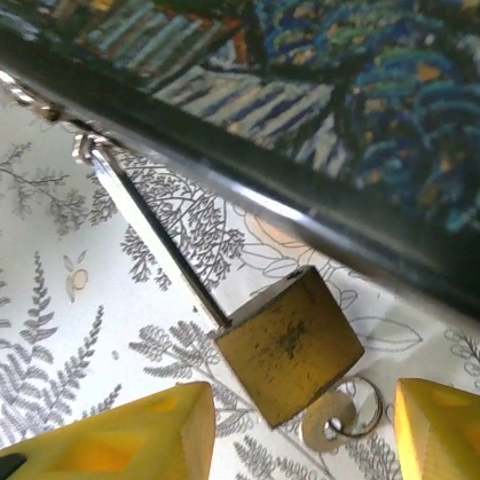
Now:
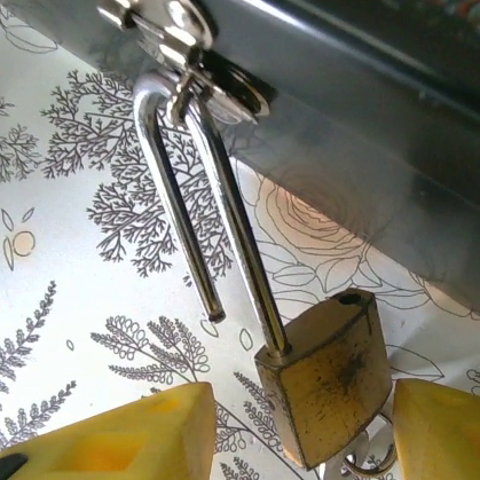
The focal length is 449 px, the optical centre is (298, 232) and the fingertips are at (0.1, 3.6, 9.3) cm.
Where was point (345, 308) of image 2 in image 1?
[286, 283]
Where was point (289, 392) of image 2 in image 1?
[231, 359]
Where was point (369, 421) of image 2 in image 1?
[331, 382]
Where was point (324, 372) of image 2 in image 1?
[261, 339]
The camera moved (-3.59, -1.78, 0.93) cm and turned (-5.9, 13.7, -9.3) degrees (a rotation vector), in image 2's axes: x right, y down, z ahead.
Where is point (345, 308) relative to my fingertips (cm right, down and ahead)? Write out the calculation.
In image 1: (286, 283)
Lens distortion: small
Without the rotation = (286, 283) rotated by (5.9, -13.7, 9.3) degrees = (172, 226)
Shift in x = 172 - 345 = -173 px
Pixels from centre = 172 - 298 = -126 px
Depth = (focal length * move right - pixels from centre * move ahead) / shift = (449 * (-3.59) - (-126) * 0.93) / (-173) = (-1611.91 - (-117.18)) / (-173) = -1494.73 / (-173) = 8.6 cm
Right of the camera = (x - centre x) * depth / focal length = (345 - 298) * 8.6 / 449 = 0.9 cm
Down from the camera = (y - centre y) * depth / focal length = (308 - 232) * 8.6 / 449 = 1.5 cm
Offset = (right, down, depth) - fingertips = (0.9, 1.5, 8.6) - (0.1, 3.6, 9.3) = (0.8, -2.1, -0.7) cm
Between the fingers? no
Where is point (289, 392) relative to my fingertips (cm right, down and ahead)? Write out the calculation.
In image 1: (231, 359)
Lens distortion: small
Without the rotation = (231, 359) rotated by (5.9, -13.7, 9.3) degrees = (101, 296)
Shift in x = 101 - 289 = -188 px
Pixels from centre = 101 - 298 = -197 px
Depth = (focal length * move right - pixels from centre * move ahead) / shift = (449 * (-3.59) - (-197) * 0.93) / (-188) = (-1611.91 - (-183.21)) / (-188) = -1428.7 / (-188) = 7.6 cm
Right of the camera = (x - centre x) * depth / focal length = (289 - 298) * 7.6 / 449 = -0.2 cm
Down from the camera = (y - centre y) * depth / focal length = (392 - 232) * 7.6 / 449 = 2.7 cm
Offset = (right, down, depth) - fingertips = (-0.2, 2.7, 7.6) - (0.1, 3.6, 9.3) = (-0.3, -0.9, -1.7) cm
Between the fingers? maybe
